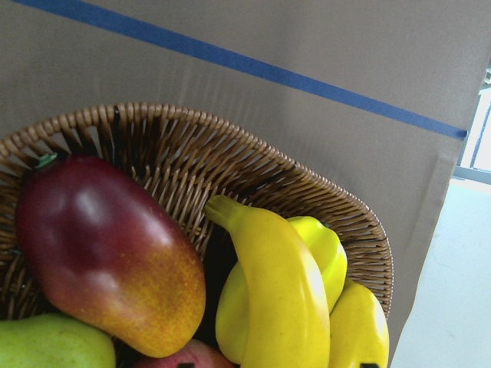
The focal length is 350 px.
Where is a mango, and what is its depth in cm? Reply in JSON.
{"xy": [100, 253], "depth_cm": 15.2}
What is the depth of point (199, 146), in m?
0.196
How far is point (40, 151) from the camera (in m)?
0.155
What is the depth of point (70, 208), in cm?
15.0
